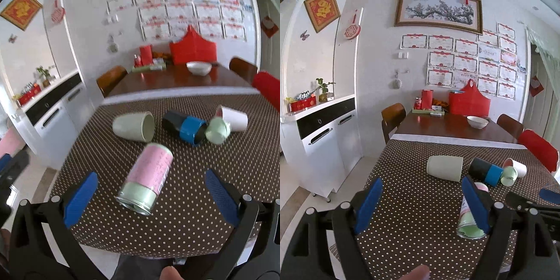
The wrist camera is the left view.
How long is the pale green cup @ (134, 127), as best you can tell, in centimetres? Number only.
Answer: 12.8
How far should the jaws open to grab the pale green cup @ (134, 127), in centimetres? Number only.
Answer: 7.8
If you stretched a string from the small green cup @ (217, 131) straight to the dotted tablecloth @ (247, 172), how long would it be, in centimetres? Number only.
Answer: 13.1
